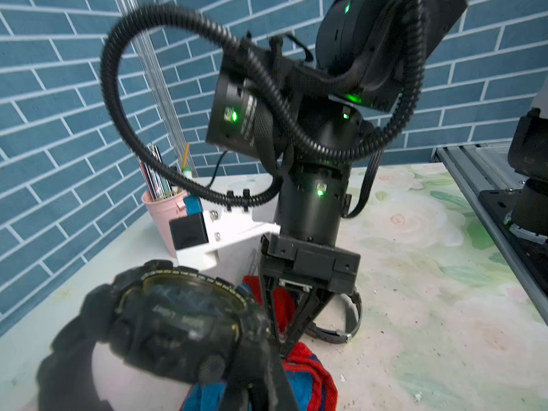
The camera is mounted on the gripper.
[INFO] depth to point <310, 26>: 52.6 cm
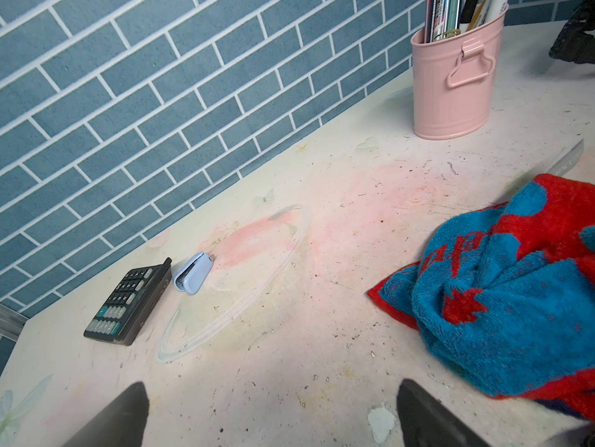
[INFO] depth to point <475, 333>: 16.9 cm
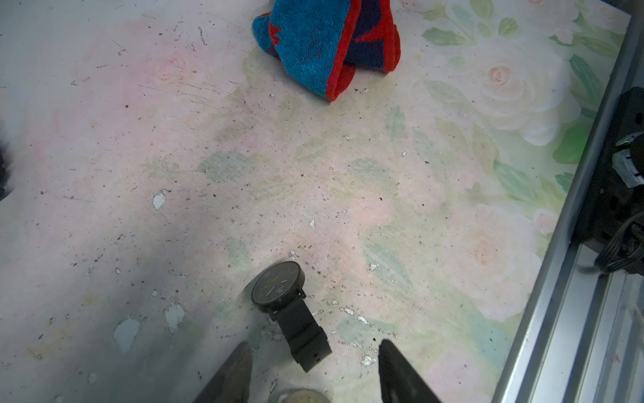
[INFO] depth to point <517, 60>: 26.4 cm
